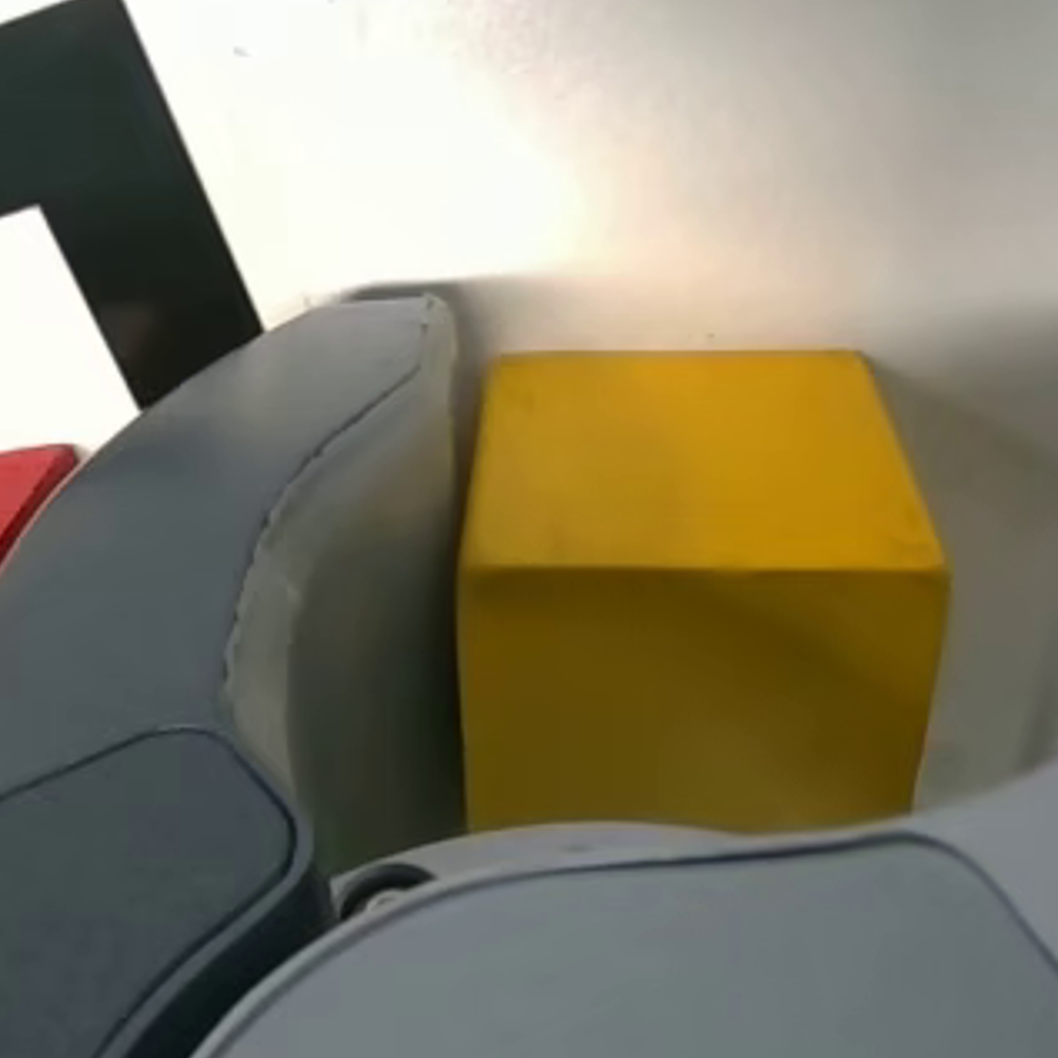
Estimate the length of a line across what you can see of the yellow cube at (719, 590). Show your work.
Physical span ~ 3.9 cm
Opposite edges: (458, 590), (949, 590)
Apparent span = 949 - 458 = 491 px
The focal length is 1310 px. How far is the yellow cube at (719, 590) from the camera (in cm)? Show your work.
Distance = focal length * physical span / apparent span = 1310 * 3.9 / 491 = 10.4 cm
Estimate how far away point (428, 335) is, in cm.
11.4
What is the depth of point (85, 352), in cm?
14.7
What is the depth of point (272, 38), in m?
0.13
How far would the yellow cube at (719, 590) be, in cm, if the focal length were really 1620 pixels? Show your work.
Distance = focal length * physical span / apparent span = 1620 * 3.9 / 491 = 12.9 cm
